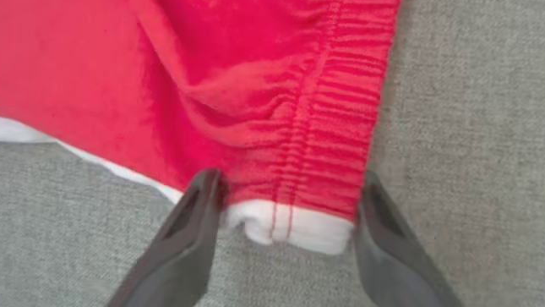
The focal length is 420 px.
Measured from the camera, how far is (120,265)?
12.6 cm

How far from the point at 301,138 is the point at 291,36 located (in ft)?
0.09

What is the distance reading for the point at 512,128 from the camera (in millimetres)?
93

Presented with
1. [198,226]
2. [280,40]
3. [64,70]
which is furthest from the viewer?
[64,70]

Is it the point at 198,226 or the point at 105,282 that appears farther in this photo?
the point at 105,282

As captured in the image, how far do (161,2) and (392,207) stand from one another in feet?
0.29

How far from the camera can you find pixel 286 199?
10.0 centimetres

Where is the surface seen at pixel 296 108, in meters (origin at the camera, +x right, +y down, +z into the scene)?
(0.006, -0.011, 0.104)

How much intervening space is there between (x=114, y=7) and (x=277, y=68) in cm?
5.9

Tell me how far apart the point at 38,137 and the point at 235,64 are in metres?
0.07

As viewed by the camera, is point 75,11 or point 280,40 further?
point 75,11

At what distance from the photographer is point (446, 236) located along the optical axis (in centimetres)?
9.6

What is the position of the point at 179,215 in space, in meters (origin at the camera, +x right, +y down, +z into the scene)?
(-0.020, 0.013, 0.092)

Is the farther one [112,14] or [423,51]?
[112,14]

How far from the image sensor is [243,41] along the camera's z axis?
114 mm

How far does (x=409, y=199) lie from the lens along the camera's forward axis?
9.9 cm

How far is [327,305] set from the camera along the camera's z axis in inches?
4.21

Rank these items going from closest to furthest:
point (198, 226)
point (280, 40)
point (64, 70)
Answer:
1. point (198, 226)
2. point (280, 40)
3. point (64, 70)

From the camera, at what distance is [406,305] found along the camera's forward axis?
0.232 feet

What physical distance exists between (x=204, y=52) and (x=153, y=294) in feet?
0.22

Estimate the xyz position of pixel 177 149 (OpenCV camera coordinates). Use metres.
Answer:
(-0.027, -0.001, 0.121)

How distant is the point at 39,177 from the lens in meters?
0.14

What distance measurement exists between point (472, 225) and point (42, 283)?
0.13m
